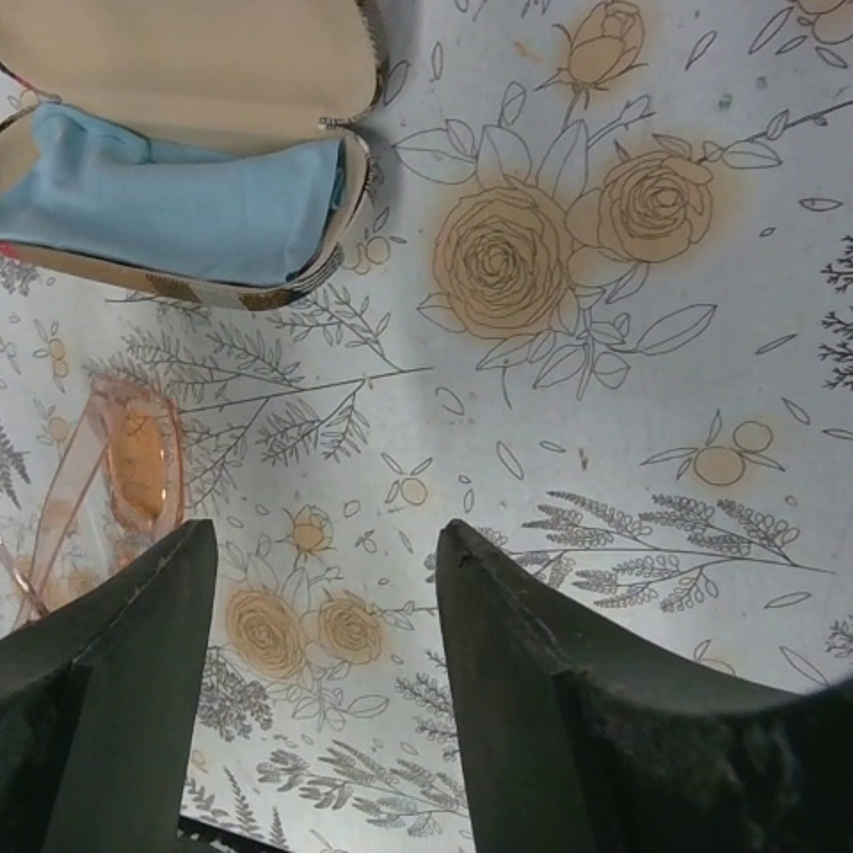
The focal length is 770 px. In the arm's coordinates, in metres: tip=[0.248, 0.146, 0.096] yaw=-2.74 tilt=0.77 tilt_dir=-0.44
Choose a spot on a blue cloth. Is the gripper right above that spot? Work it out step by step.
Blue cloth: at (155, 205)
Spot straight below the gripper: (501, 411)
Gap right in the picture ≈ -0.103 m
Gap up in the picture ≈ 0.057 m
Picture right, in the arm's axes = (cos(yaw), sin(yaw)) = (cos(-2.74), sin(-2.74)) = (-0.920, -0.391)
Picture up, in the arm's axes = (-sin(yaw), cos(yaw)) = (0.391, -0.920)
Move = gap right × picture right + gap up × picture up = -0.103 × (-0.920, -0.391) + 0.057 × (0.391, -0.920) = (0.117, -0.012) m
Goal = tip + move = (0.248, 0.146) + (0.117, -0.012) = (0.365, 0.134) m
Length of the move = √(0.117² + (-0.012)²) = 0.118 m
Lined up (within 0.02 m)? 0.118 ≥ 0.02, so no
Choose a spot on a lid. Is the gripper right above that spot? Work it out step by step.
Lid: at (228, 63)
Spot straight below the gripper: (501, 411)
Gap right in the picture ≈ -0.092 m
Gap up in the picture ≈ 0.098 m
Picture right, in the arm's axes = (cos(yaw), sin(yaw)) = (cos(-2.74), sin(-2.74)) = (-0.920, -0.391)
Picture up, in the arm's axes = (-sin(yaw), cos(yaw)) = (0.391, -0.920)
Move = gap right × picture right + gap up × picture up = -0.092 × (-0.920, -0.391) + 0.098 × (0.391, -0.920) = (0.123, -0.054) m
Goal = tip + move = (0.248, 0.146) + (0.123, -0.054) = (0.371, 0.092) m
Length of the move = √(0.123² + (-0.054)²) = 0.134 m
Lined up (within 0.02 m)? 0.134 ≥ 0.02, so no
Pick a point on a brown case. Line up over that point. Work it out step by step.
Brown case: at (144, 61)
Spot straight below the gripper: (501, 411)
Gap right in the picture ≈ -0.127 m
Gap up in the picture ≈ 0.102 m
Picture right, in the arm's axes = (cos(yaw), sin(yaw)) = (cos(-2.74), sin(-2.74)) = (-0.920, -0.391)
Picture up, in the arm's axes = (-sin(yaw), cos(yaw)) = (0.391, -0.920)
Move = gap right × picture right + gap up × picture up = -0.127 × (-0.920, -0.391) + 0.102 × (0.391, -0.920) = (0.157, -0.044) m
Goal = tip + move = (0.248, 0.146) + (0.157, -0.044) = (0.405, 0.102) m
Length of the move = √(0.157² + (-0.044)²) = 0.163 m
Lined up already (within 0.02 m)? 0.163 ≥ 0.02, so no
